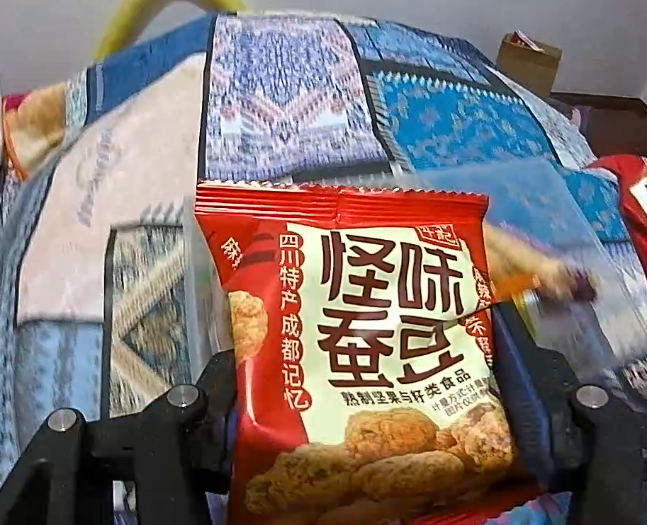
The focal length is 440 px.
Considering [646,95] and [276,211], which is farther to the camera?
[646,95]

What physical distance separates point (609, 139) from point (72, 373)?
1.999 meters

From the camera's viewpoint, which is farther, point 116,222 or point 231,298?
point 116,222

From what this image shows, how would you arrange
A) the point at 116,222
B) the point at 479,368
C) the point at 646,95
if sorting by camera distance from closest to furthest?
the point at 479,368, the point at 116,222, the point at 646,95

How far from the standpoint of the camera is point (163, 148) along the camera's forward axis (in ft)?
1.225

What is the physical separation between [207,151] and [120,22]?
3.362 ft

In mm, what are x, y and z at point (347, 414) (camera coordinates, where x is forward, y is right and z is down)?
(87, 4, 32)

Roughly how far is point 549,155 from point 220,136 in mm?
368

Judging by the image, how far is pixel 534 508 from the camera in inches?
8.26

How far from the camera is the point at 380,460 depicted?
8.2 cm

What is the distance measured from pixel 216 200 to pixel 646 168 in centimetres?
14.4

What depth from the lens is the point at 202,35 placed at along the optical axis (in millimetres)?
458

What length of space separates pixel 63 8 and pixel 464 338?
55.29 inches

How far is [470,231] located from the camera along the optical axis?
0.119 meters

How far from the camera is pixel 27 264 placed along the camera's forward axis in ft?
1.020

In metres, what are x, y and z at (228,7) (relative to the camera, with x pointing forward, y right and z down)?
(1.091, -0.303, -0.722)

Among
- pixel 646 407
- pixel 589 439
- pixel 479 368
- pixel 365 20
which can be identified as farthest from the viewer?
pixel 365 20

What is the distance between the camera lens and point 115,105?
0.493 metres

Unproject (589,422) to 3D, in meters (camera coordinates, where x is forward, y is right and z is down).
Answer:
(0.067, 0.048, 0.032)

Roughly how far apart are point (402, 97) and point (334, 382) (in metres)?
0.410

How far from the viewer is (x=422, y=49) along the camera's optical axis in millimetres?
527

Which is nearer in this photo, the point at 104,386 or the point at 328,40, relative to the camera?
the point at 104,386

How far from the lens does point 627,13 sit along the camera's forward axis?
1274 mm
